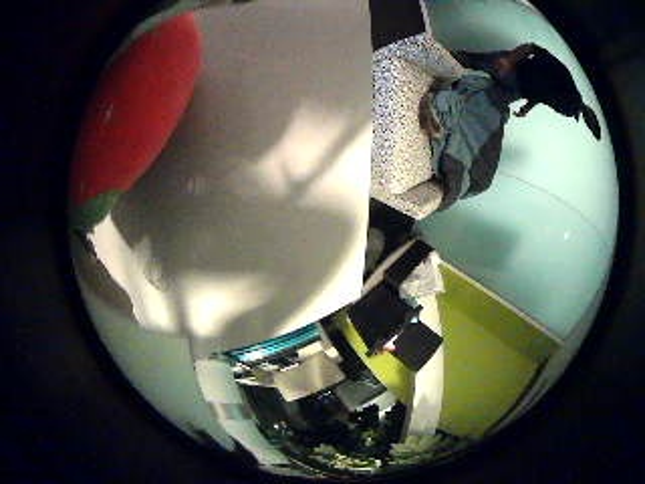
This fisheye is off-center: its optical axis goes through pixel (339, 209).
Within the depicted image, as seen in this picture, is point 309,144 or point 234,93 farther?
point 309,144

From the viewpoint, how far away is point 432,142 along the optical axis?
2.379 feet

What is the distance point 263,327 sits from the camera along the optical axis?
0.156m

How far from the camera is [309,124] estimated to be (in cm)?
10.6

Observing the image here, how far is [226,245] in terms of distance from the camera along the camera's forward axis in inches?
4.03

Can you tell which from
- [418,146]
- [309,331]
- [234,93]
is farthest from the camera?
[418,146]

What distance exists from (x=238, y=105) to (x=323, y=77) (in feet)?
0.219

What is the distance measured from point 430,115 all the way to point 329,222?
0.732 metres

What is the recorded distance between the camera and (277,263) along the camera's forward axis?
0.135 metres

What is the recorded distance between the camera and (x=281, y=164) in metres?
0.106

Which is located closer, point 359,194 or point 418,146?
point 359,194

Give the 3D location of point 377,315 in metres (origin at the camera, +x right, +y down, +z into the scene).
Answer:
(0.207, 0.619, 0.720)

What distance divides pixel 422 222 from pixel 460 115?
5.424ft

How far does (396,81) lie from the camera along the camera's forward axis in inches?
19.07

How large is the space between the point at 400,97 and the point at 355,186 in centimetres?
61.0

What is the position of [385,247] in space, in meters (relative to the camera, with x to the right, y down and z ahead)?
(0.510, 0.471, 1.652)

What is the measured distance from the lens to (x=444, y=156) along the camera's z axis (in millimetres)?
749

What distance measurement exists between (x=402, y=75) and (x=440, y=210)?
717 mm

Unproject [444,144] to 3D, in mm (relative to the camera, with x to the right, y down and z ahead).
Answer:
(602, -359, 736)

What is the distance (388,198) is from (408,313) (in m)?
0.635

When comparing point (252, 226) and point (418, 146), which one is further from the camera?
point (418, 146)

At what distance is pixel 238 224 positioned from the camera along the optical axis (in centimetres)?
10.3

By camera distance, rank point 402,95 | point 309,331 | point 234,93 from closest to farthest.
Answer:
point 234,93 → point 309,331 → point 402,95
